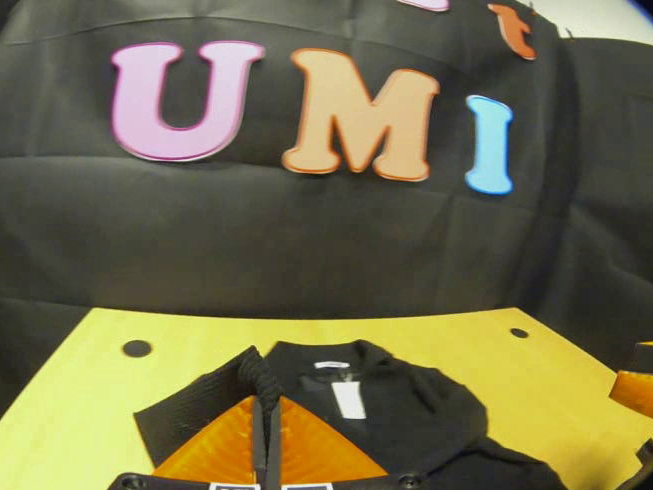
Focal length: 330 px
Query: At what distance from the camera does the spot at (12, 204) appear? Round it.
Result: 16 inches
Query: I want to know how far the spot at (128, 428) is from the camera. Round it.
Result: 10 inches
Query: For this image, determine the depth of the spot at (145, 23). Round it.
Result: 17 inches
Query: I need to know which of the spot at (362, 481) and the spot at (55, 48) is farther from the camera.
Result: The spot at (55, 48)
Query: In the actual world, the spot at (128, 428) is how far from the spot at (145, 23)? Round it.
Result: 32 inches
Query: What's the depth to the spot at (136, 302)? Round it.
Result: 22 inches
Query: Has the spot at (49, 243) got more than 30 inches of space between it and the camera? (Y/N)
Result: N
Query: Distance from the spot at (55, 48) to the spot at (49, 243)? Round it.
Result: 20 inches
